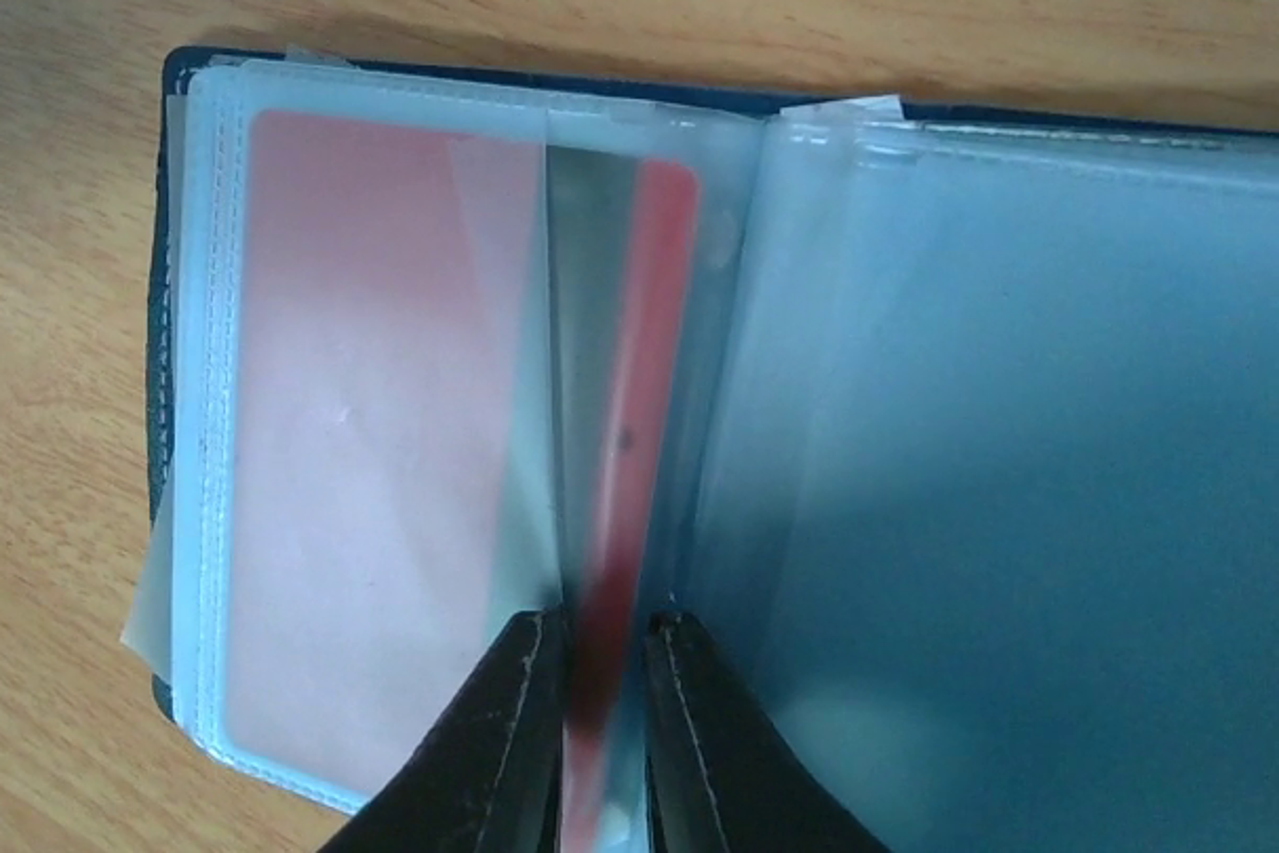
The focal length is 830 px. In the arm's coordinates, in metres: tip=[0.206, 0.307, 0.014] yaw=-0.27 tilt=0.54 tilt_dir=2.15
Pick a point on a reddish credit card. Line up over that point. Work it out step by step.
Reddish credit card: pixel (668, 188)
Spot straight below the gripper: (604, 655)
Offset right in the image: about 0.009 m
Offset up in the image: about 0.052 m
Image right, in the arm's axes = (cos(yaw), sin(yaw)) = (cos(-0.27), sin(-0.27)) = (0.964, -0.267)
Image up, in the arm's axes = (-sin(yaw), cos(yaw)) = (0.267, 0.964)
Move = offset right * image right + offset up * image up = 0.009 * (0.964, -0.267) + 0.052 * (0.267, 0.964) = (0.023, 0.048) m
New position = tip + move = (0.206, 0.307) + (0.023, 0.048) = (0.229, 0.355) m
Distance to move = sqrt(0.023^2 + 0.048^2) = 0.053 m
Lined up before the move (within 0.02 m)? 0.053 >= 0.02, so no
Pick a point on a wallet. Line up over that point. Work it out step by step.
Wallet: pixel (892, 388)
Spot straight below the gripper: (604, 655)
Offset right in the image: about 0.030 m
Offset up in the image: about 0.032 m
Image right, in the arm's axes = (cos(yaw), sin(yaw)) = (cos(-0.27), sin(-0.27)) = (0.964, -0.267)
Image up, in the arm's axes = (-sin(yaw), cos(yaw)) = (0.267, 0.964)
Move = offset right * image right + offset up * image up = 0.030 * (0.964, -0.267) + 0.032 * (0.267, 0.964) = (0.037, 0.023) m
New position = tip + move = (0.206, 0.307) + (0.037, 0.023) = (0.243, 0.330) m
Distance to move = sqrt(0.037^2 + 0.023^2) = 0.044 m
Lined up before the move (within 0.02 m)? 0.044 >= 0.02, so no
